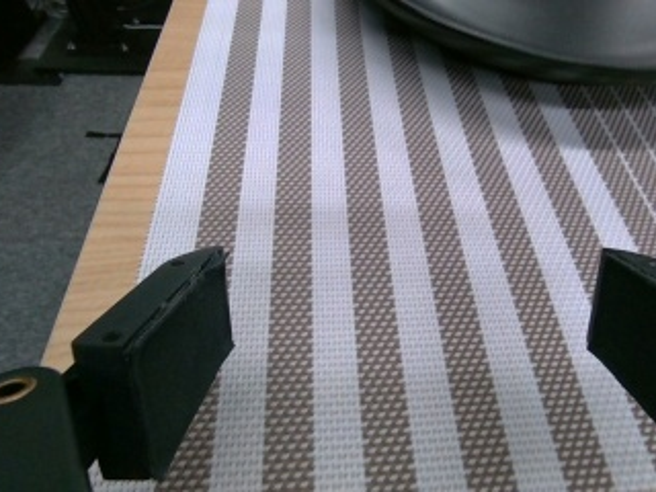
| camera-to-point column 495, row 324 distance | 11.7 centimeters |
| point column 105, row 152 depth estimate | 108.3 centimeters |
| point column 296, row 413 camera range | 10.6 centimeters |
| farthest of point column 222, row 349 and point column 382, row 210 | point column 382, row 210 |
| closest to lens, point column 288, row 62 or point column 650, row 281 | point column 650, row 281 |
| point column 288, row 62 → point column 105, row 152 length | 103.5 centimeters |
